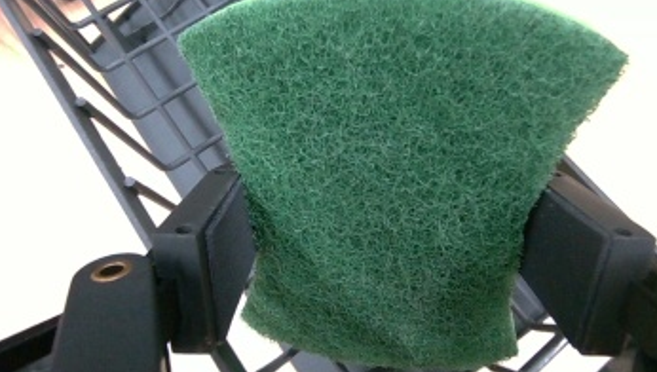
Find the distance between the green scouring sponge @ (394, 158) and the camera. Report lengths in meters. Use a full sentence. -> Measured from the camera, the green scouring sponge @ (394, 158) is 0.069 m away.
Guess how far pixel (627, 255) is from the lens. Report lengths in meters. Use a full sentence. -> From the viewpoint of this photo, pixel (627, 255) is 0.060 m away.
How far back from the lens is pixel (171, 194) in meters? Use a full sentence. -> Along the camera's viewing axis, pixel (171, 194) is 0.203 m out.
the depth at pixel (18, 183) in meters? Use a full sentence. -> Pixel (18, 183) is at a depth of 0.210 m.
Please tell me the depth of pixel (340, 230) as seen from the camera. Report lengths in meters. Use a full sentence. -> The range from the camera to pixel (340, 230) is 0.078 m.
